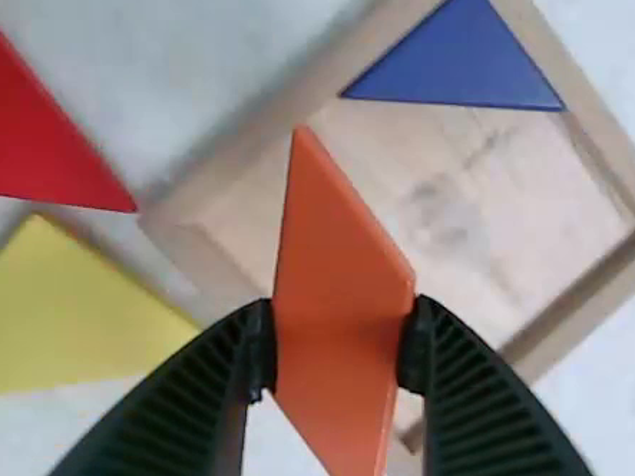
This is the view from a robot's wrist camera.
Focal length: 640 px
Q1. Give me the depth of the blue triangle at pixel x=460, y=60. Roughly is fine. Spell it out.
A1. One hundred eighty millimetres

Q2. Looking at this photo, is point x=212, y=459 or point x=516, y=185 farther from where the picture was taken?
A2. Point x=516, y=185

Q3. How long would a straight line from the blue triangle at pixel x=460, y=60 to the wooden tray at pixel x=589, y=113 be? Roughly is fine. Spell it out.
A3. Forty-five millimetres

Q4. From this vantage point, how far off is point x=460, y=171? Roughly is fine. Spell it out.
A4. One hundred ninety-five millimetres

